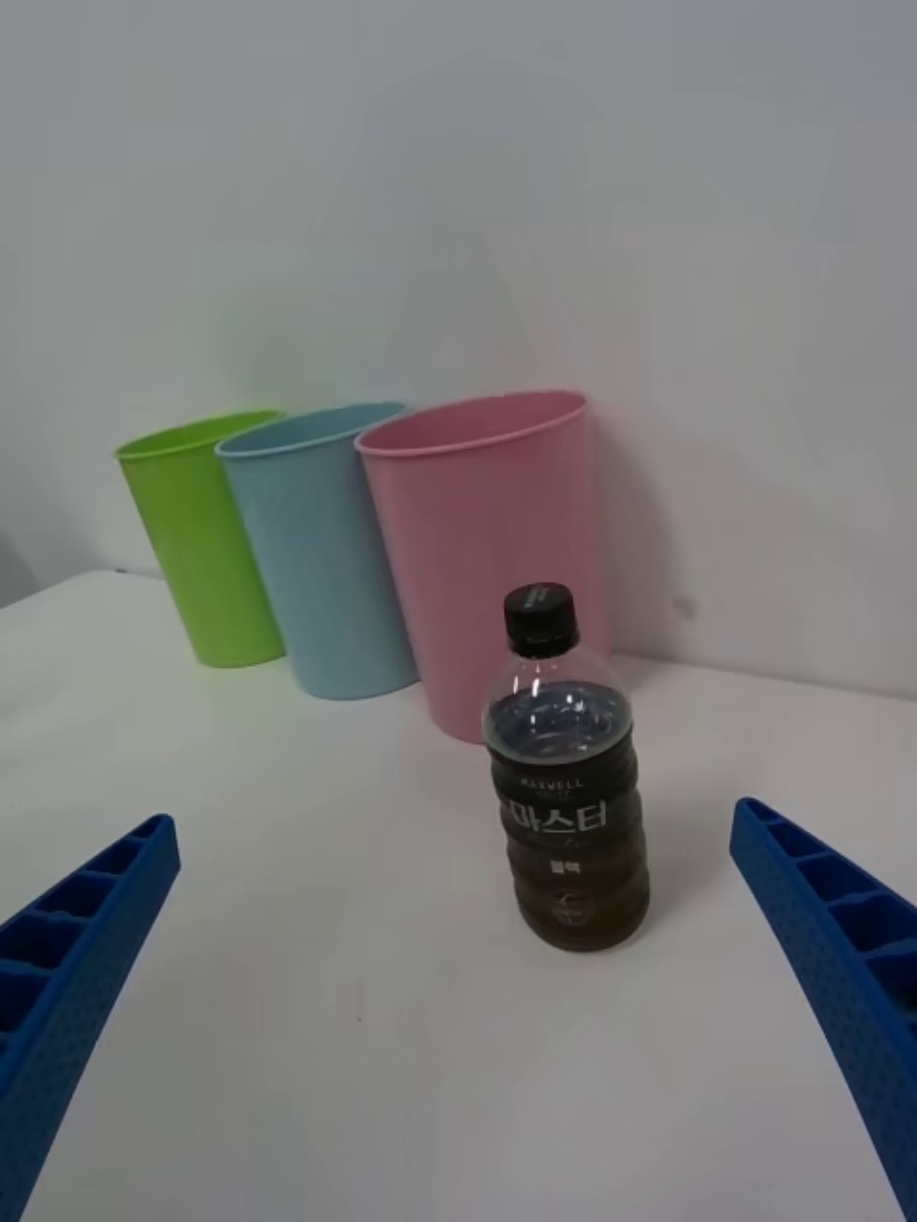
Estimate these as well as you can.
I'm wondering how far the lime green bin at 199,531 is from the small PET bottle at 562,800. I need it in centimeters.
47.5 centimeters
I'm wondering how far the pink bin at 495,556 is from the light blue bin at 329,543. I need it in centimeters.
16.1 centimeters
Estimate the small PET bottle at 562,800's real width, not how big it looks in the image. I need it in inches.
2.6 inches
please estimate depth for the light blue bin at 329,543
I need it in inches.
22.8 inches
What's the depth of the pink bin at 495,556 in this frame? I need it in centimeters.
47.6 centimeters
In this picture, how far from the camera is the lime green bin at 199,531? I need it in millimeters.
680 millimeters
